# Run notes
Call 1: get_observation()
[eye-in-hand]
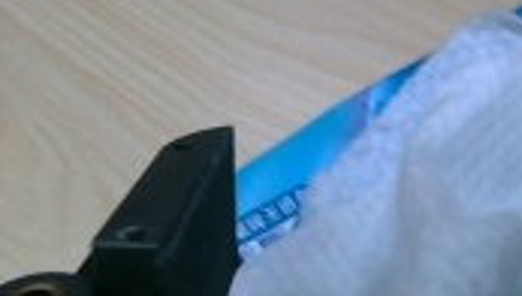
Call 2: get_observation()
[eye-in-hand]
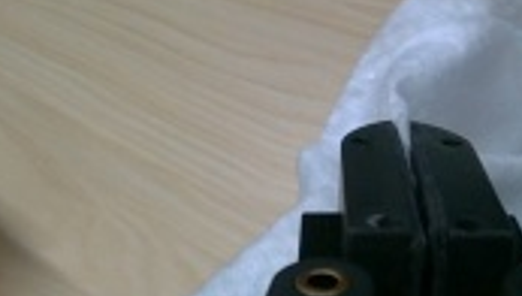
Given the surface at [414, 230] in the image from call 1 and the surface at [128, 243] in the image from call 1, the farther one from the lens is the surface at [414, 230] in the image from call 1.
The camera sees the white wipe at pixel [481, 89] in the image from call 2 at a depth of 121 millimetres.
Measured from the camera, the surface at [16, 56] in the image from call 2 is 408 millimetres away.
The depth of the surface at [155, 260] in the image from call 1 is 70 millimetres.
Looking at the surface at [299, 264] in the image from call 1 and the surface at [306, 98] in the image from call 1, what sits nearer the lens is the surface at [299, 264] in the image from call 1.
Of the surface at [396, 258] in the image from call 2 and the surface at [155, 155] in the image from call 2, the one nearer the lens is the surface at [396, 258] in the image from call 2.
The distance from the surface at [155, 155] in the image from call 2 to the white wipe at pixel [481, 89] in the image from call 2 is 215 millimetres.
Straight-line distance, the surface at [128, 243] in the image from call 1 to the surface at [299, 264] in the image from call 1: 47 millimetres.
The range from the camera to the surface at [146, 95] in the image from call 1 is 258 millimetres.
